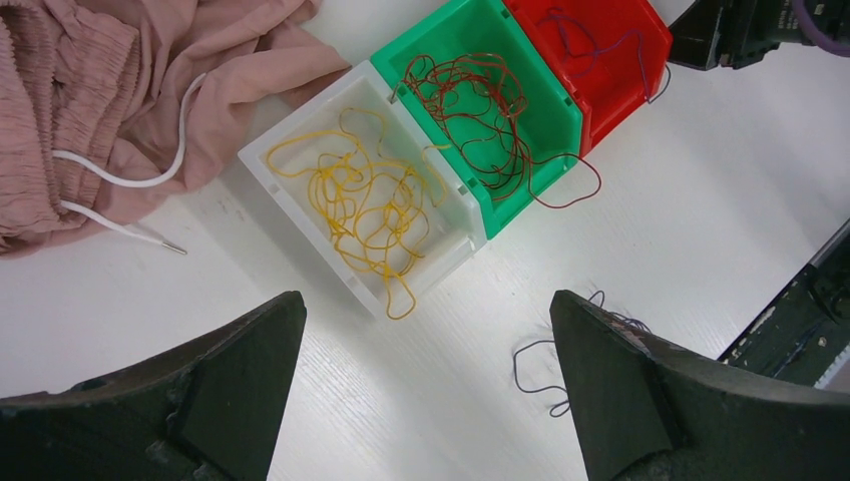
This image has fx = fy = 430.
the white bin seen at (361,90) left/right of gripper ... left
hand lateral shift for the white drawstring seen at (136,184) ... left: 8.3 in
the red bin seen at (620,24) L-R distance from jaws ... right: 7.2 in
end effector tip to the pink garment seen at (125,50) distance ... 12.3 in
